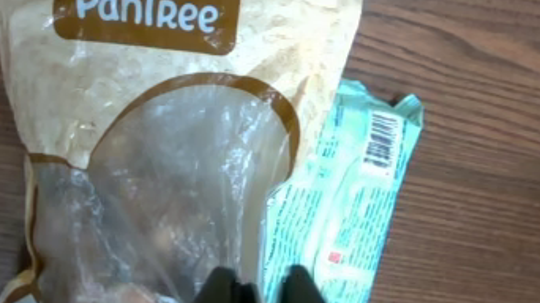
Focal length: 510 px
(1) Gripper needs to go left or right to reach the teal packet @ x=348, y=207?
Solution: right
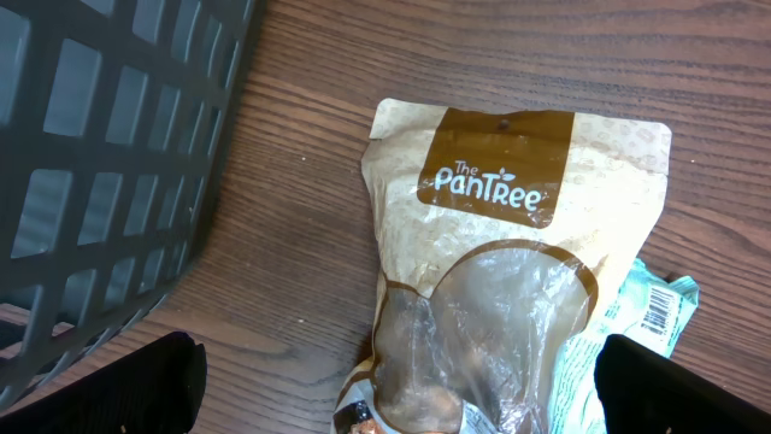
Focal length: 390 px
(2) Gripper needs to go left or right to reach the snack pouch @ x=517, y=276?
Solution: right
